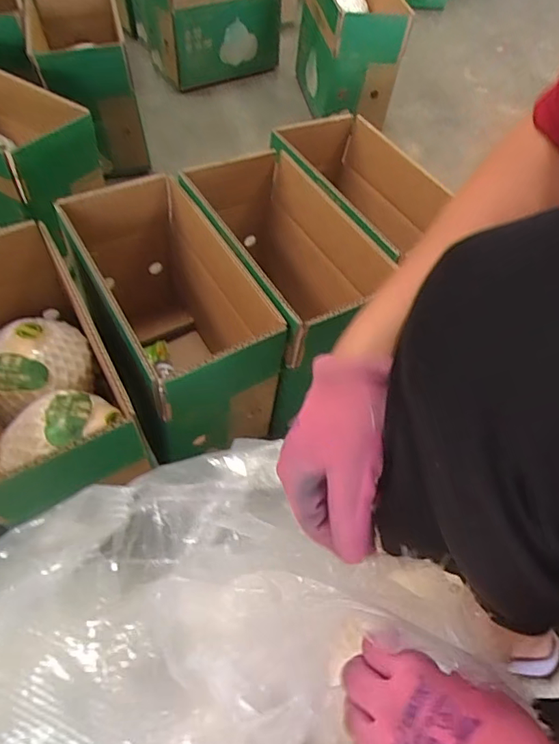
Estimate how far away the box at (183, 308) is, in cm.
58.8
